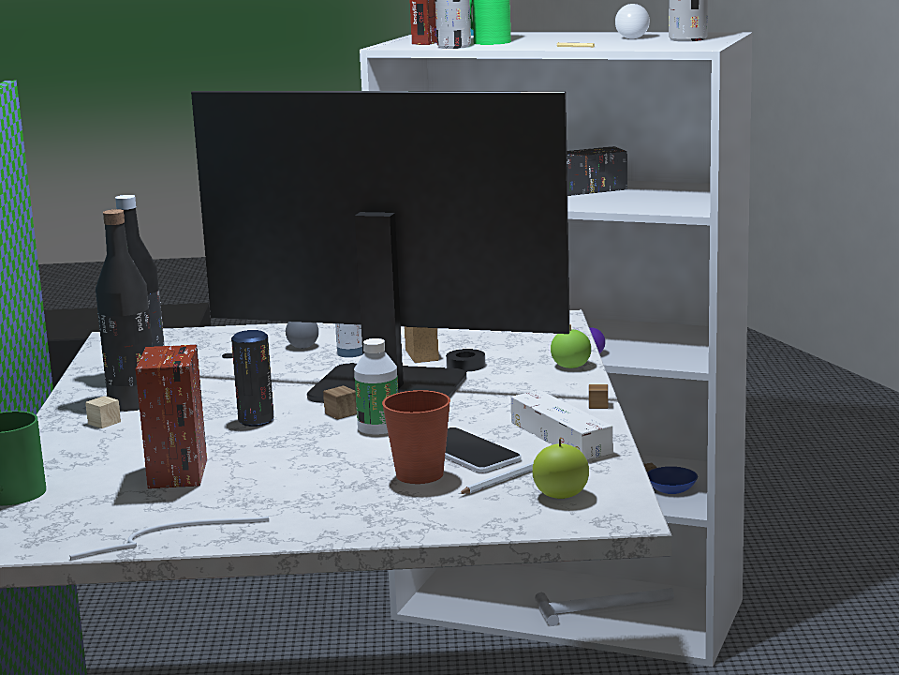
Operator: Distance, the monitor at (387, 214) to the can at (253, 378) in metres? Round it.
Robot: 0.3 m
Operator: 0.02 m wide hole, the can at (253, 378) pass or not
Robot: no
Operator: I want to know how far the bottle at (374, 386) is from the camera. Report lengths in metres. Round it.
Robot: 2.2 m
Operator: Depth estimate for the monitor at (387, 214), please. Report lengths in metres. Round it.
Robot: 2.3 m
